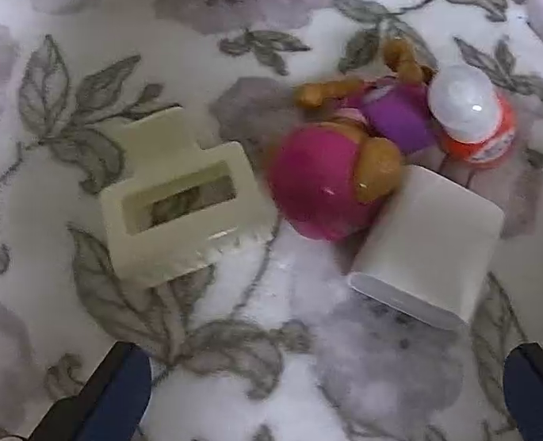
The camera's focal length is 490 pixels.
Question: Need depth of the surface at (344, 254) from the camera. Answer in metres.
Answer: About 0.173m

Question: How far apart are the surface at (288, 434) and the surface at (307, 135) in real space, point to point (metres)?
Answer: About 0.100m

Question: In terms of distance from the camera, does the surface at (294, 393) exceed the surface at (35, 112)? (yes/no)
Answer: No

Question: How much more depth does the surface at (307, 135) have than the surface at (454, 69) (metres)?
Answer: About 0.031m

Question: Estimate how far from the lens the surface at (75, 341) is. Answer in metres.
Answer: About 0.164m

